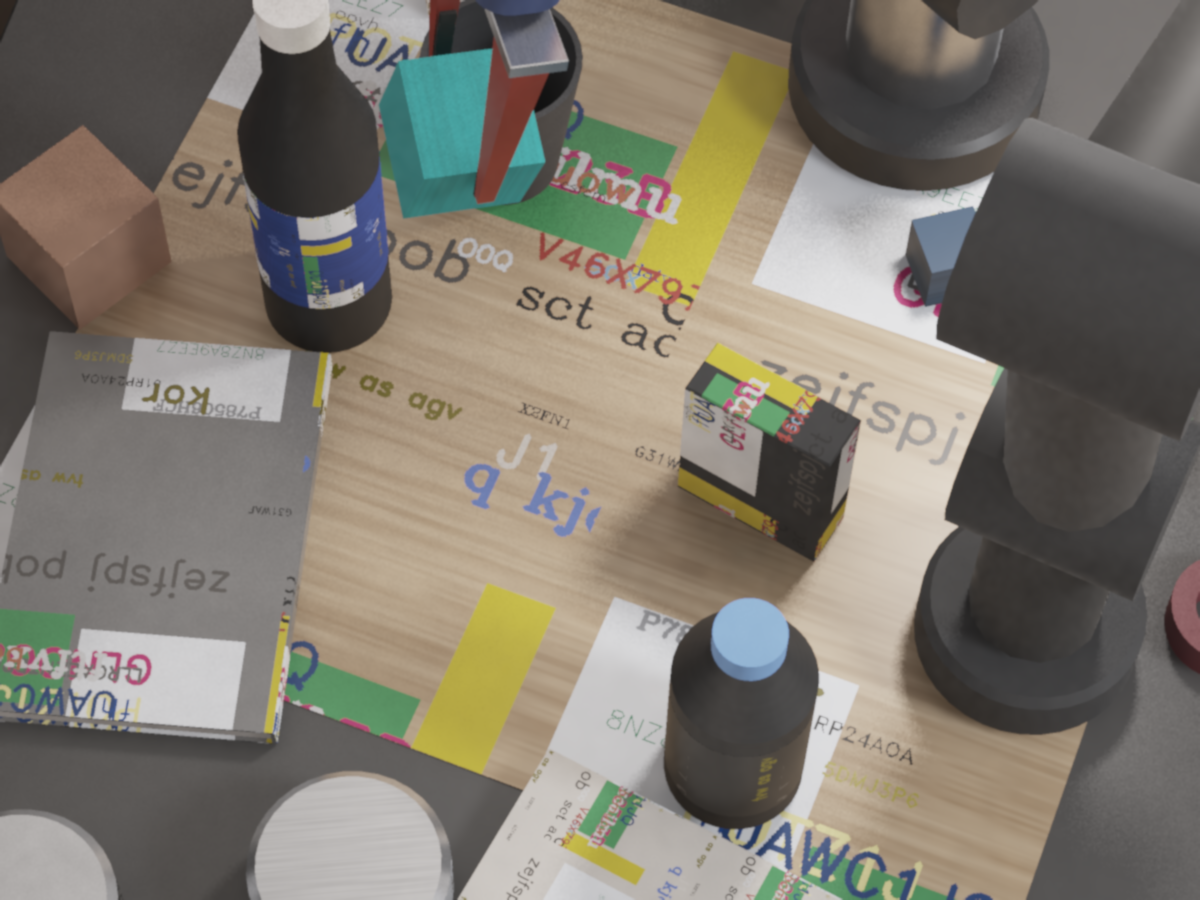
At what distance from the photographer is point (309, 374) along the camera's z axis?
54.53 inches

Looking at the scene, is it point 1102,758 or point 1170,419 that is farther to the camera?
point 1102,758

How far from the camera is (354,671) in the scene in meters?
1.327

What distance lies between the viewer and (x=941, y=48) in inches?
54.69

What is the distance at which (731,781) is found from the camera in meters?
1.247

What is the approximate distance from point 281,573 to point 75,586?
91 millimetres

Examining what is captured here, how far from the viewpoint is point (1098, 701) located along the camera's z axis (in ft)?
4.263

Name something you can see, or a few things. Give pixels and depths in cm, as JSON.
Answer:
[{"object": "box", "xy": [766, 451], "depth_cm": 129.7}, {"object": "bottle", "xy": [739, 715], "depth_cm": 120.6}]

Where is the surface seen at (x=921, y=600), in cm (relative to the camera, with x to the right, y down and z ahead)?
(14.0, 6.5, 131.2)

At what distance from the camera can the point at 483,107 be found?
45.60 inches

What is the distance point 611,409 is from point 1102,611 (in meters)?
0.246

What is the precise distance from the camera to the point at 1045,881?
4.216ft

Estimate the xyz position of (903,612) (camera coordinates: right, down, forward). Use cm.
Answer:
(13.5, 7.2, 134.4)

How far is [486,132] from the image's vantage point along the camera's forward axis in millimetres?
1122

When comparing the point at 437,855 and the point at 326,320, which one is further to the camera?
the point at 326,320

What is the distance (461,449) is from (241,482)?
0.333ft

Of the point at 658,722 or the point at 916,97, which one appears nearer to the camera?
the point at 658,722

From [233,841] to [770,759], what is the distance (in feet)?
0.777
